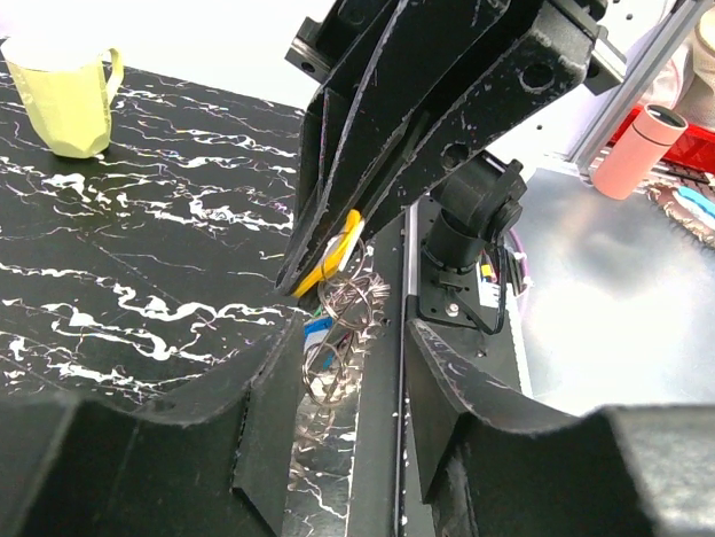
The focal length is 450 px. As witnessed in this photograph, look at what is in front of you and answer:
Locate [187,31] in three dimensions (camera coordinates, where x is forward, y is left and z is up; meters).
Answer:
(0.655, 0.250, 0.348)

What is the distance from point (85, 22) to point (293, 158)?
39.0 centimetres

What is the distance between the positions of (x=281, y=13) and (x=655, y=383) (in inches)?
26.27

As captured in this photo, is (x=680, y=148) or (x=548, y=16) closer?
(x=548, y=16)

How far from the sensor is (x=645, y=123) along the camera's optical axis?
63.5 centimetres

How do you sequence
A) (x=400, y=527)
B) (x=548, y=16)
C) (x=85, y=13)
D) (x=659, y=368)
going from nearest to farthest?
(x=548, y=16) → (x=400, y=527) → (x=659, y=368) → (x=85, y=13)

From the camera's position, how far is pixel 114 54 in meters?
0.510

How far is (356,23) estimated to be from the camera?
142mm

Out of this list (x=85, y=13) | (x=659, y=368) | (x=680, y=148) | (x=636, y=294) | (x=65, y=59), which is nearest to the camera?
(x=65, y=59)

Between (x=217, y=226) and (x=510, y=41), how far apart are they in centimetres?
42.6

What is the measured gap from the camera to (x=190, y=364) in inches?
15.20

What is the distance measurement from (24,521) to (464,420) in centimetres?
5.8

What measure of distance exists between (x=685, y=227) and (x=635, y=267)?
18.5 centimetres

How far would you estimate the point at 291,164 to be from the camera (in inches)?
23.38

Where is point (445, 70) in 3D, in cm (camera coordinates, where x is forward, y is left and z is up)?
(12.1, -2.4, 5.4)

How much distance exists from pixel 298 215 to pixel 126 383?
0.273 metres

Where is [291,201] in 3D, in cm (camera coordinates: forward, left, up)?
(54.7, 8.0, 8.2)

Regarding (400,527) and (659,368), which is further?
(659,368)

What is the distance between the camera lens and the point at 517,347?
47.4cm

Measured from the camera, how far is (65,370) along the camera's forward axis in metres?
0.360

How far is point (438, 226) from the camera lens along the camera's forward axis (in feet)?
1.617

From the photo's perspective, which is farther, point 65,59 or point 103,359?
point 65,59

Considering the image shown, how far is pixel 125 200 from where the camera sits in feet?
1.609
